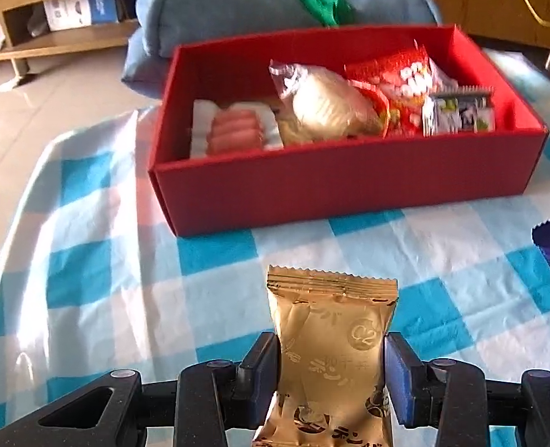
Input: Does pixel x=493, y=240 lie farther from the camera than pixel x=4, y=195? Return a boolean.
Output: False
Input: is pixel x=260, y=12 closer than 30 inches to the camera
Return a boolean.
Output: True
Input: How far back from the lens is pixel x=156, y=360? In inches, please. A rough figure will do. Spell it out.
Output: Ten inches.
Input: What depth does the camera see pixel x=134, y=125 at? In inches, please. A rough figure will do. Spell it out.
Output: Seventeen inches.
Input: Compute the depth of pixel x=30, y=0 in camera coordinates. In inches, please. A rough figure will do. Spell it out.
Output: Thirty-five inches.
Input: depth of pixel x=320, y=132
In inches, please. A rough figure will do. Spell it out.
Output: Fourteen inches.
